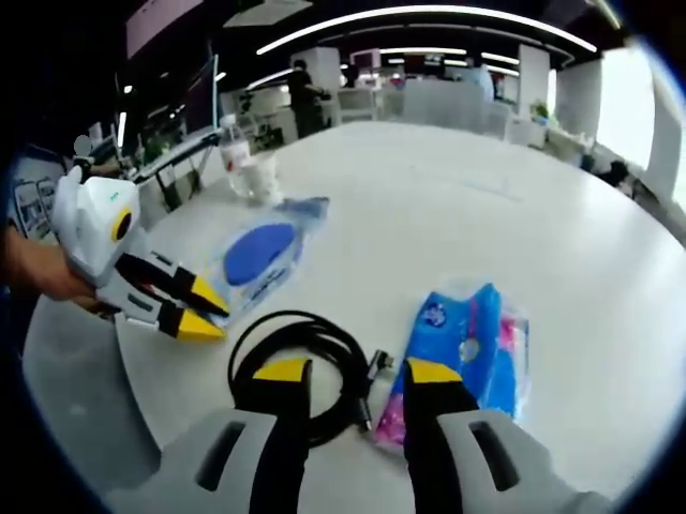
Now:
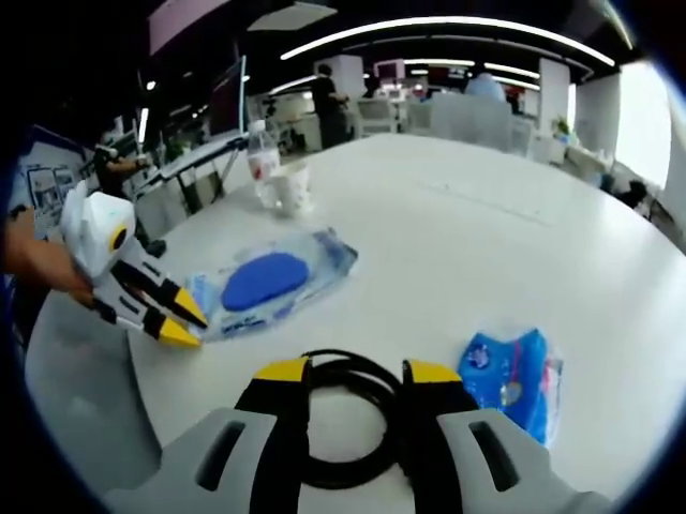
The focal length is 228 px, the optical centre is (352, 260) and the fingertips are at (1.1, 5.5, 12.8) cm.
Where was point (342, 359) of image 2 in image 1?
[309, 321]
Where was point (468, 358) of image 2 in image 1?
[424, 316]
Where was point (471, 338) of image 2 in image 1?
[426, 297]
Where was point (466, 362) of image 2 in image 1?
[422, 320]
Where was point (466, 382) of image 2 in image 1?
[425, 341]
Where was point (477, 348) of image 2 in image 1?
[433, 307]
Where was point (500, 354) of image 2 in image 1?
[456, 313]
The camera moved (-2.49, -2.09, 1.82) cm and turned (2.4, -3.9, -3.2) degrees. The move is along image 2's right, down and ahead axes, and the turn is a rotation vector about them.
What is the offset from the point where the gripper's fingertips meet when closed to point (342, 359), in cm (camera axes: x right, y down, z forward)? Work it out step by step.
Same point in image 1: (309, 321)
Lens distortion: too large to triangulate
Depth by eye ≈ 17.2 cm
Right of the camera ≈ -0.8 cm
Down from the camera ≈ 8.0 cm
Offset = (right, down, depth) - fingertips = (-0.8, 8.0, 17.2) - (1.1, 5.5, 12.8) = (-1.9, 2.5, 4.4) cm
If I closed now, would that point be between the fingertips? no
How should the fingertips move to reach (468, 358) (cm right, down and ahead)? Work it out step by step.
Same point in image 1: (424, 316)
Lens distortion: too large to triangulate
Depth by eye ≈ 15.4 cm
Right of the camera ≈ 9.4 cm
Down from the camera ≈ 7.9 cm
Offset = (right, down, depth) - fingertips = (9.4, 7.9, 15.4) - (1.1, 5.5, 12.8) = (8.3, 2.4, 2.6) cm
If I closed now, would that point be between the fingertips? no
